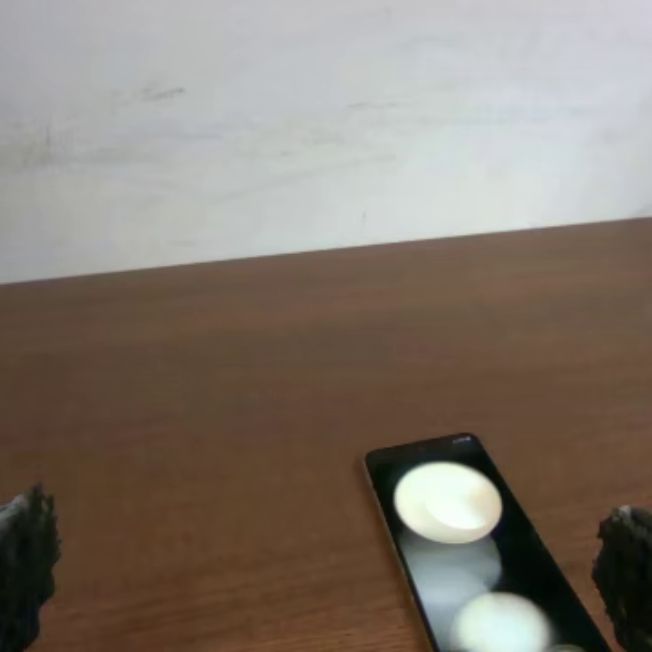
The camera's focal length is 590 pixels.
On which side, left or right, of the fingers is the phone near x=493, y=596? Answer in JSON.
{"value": "right"}
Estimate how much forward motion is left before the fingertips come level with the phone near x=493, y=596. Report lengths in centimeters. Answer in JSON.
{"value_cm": 11.3}
